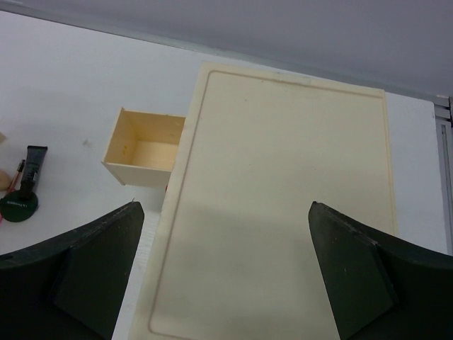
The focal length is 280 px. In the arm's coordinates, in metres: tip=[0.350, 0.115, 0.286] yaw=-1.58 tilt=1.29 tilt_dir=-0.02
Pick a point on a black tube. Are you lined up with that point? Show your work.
Black tube: at (35, 152)
Spot straight below the gripper: (221, 228)
Offset right in the picture ≈ -0.305 m
Offset up in the picture ≈ 0.173 m
Picture right, in the arm's axes = (cos(yaw), sin(yaw)) = (cos(-1.58), sin(-1.58)) = (-0.009, -1.000)
Picture up, in the arm's axes = (-sin(yaw), cos(yaw)) = (1.000, -0.009)
Move = offset right * picture right + offset up * picture up = -0.305 * (-0.009, -1.000) + 0.173 * (1.000, -0.009) = (0.176, 0.303) m
Target = tip + move = (0.350, 0.115) + (0.176, 0.303) = (0.526, 0.418) m
Length of the move = sqrt(0.176^2 + 0.303^2) = 0.350 m
Lined up (within 0.02 m)? 0.350 >= 0.02, so no
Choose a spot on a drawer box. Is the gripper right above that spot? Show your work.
Drawer box: at (142, 146)
Spot straight below the gripper: (221, 228)
Offset right in the picture ≈ -0.105 m
Offset up in the picture ≈ 0.144 m
Picture right, in the arm's axes = (cos(yaw), sin(yaw)) = (cos(-1.58), sin(-1.58)) = (-0.009, -1.000)
Picture up, in the arm's axes = (-sin(yaw), cos(yaw)) = (1.000, -0.009)
Move = offset right * picture right + offset up * picture up = -0.105 * (-0.009, -1.000) + 0.144 * (1.000, -0.009) = (0.145, 0.104) m
Target = tip + move = (0.350, 0.115) + (0.145, 0.104) = (0.495, 0.219) m
Length of the move = sqrt(0.145^2 + 0.104^2) = 0.178 m
Lined up (within 0.02 m)? 0.178 >= 0.02, so no
